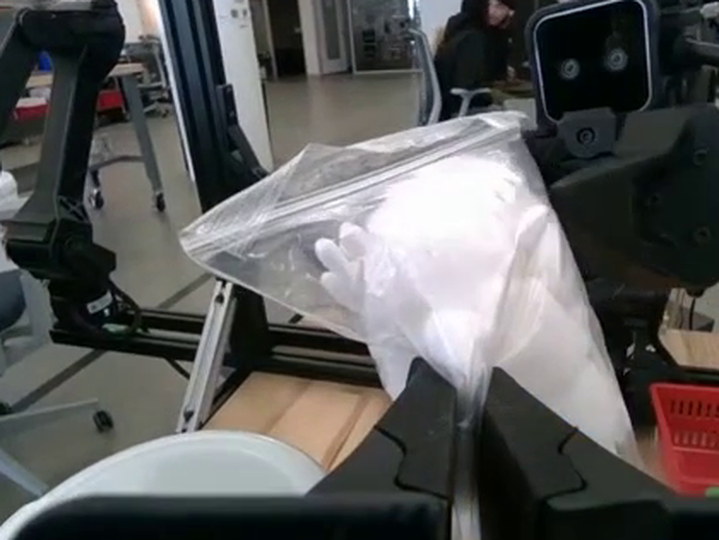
Which has more distance from the camera: the spot at pixel <14, 331> or the spot at pixel <445, 266>?
The spot at pixel <14, 331> is the more distant one.

Of the two, the spot at pixel <350, 36> and the spot at pixel <199, 126>, which one is farther back?
The spot at pixel <350, 36> is further away.

distance camera the spot at pixel <499, 503>
Roughly 2.9 in.

Is the distance from the camera to the spot at pixel <392, 2> smaller than the distance from the camera to the spot at pixel <567, 163>?
No.

I want to know how far the spot at pixel <445, 266> is from the spot at pixel <567, 163>.
About 4.4 in, straight-line.

